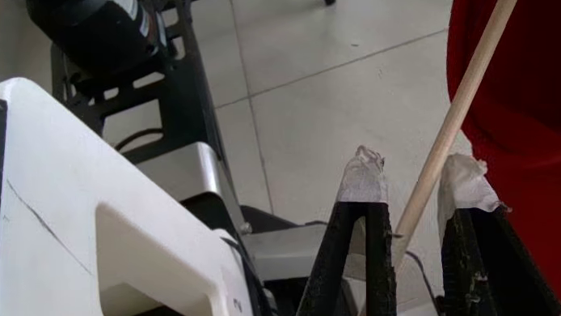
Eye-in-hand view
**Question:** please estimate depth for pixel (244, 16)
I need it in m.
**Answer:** 1.402 m.

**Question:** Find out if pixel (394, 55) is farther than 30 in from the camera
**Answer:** Yes.

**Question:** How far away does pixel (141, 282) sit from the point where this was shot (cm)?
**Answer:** 32.9 cm.

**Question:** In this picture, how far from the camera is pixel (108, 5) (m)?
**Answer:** 0.502 m.

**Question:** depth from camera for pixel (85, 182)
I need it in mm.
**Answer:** 252 mm.

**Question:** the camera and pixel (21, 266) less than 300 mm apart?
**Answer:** Yes.

